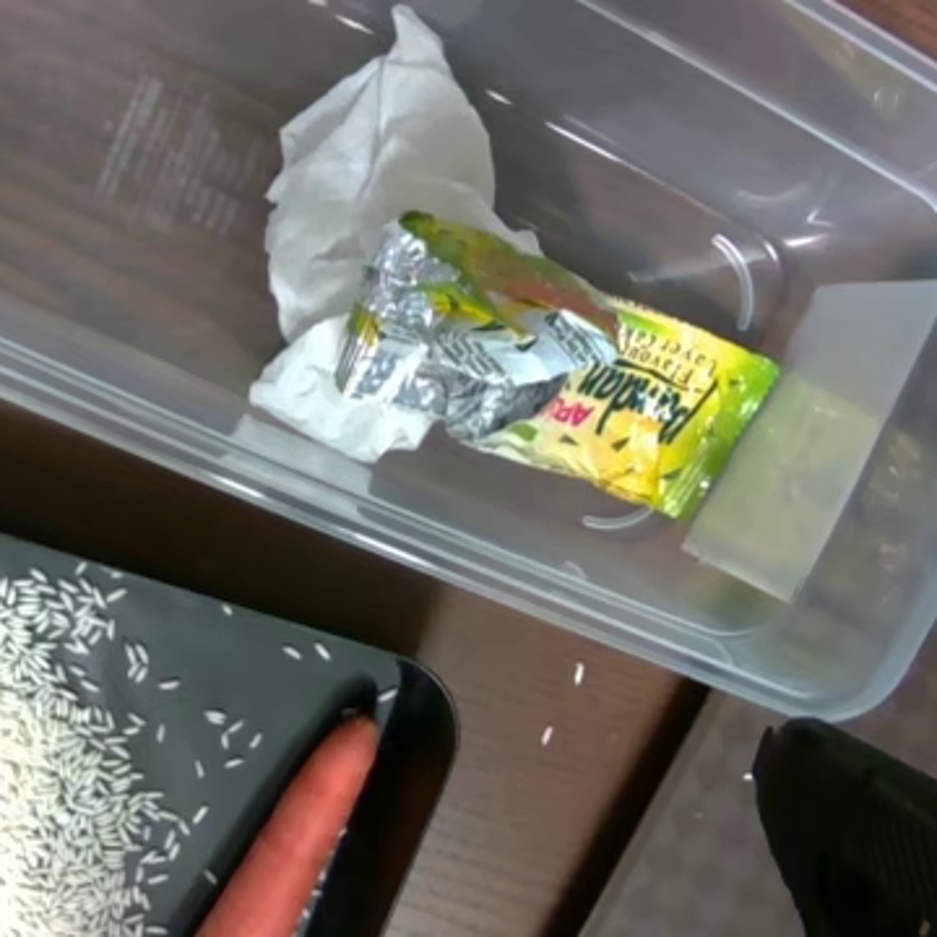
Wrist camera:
**Question:** What lateral offset do the fingertips have to make up to be aligned with the crumpled white-yellow-green wrapper (mm)? Roughly is fine. Return JSON. Count right as positive.
**Answer:** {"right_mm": 41}

**Question:** left/right + up/down from the gripper axis to the carrot
In mm, please. Roughly is fine. Return JSON. Positive means right and up.
**Answer:** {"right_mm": -14, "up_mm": -141}

**Question:** How far does the hand have to reach forward to get level with the carrot (mm)? Roughly is fine. Return JSON.
**Answer:** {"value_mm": 116}

**Question:** Work out how far the crumpled white-yellow-green wrapper is from the camera's viewpoint. In mm, please. Roughly is fine. Return JSON.
**Answer:** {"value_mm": 181}

